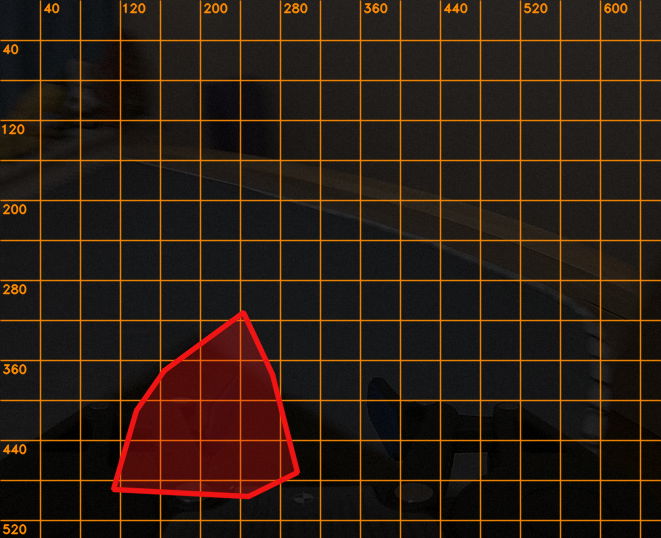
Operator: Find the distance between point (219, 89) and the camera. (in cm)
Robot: It's 106.0 cm away.
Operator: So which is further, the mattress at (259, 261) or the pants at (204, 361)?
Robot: I'd go with the mattress.
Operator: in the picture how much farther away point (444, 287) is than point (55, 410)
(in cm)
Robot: Close to 14.9 cm.
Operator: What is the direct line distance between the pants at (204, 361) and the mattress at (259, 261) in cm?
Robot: They're about 18.5 cm apart.
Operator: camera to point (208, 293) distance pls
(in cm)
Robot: Around 42.4 cm.
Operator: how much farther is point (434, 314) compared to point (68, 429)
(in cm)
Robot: Looks like 30.3 cm.
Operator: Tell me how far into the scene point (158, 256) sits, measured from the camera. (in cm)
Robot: Estimated at 51.6 cm.
